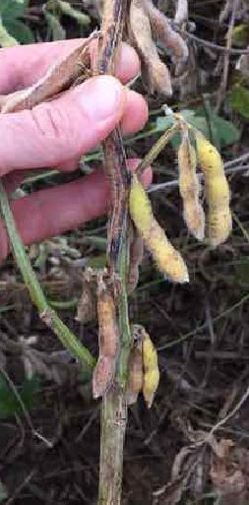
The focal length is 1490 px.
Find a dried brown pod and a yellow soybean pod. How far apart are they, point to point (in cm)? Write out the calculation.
Dried brown pod: pixel (105, 341), depth ≈ 59.9 cm
Yellow soybean pod: pixel (215, 191), depth ≈ 59.5 cm
Difference across the image ≈ 7.4 cm
Depth difference = 59.9 - 59.5 = 0.4 cm
Total distance = √(difference across the image² + depth difference²) = √(7.4² + 0.4²) = 7.4 cm
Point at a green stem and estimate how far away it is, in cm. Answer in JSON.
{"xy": [157, 148], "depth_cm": 59.0}
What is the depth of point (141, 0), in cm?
59.9
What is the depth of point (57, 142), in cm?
63.2
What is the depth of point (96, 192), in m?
0.74
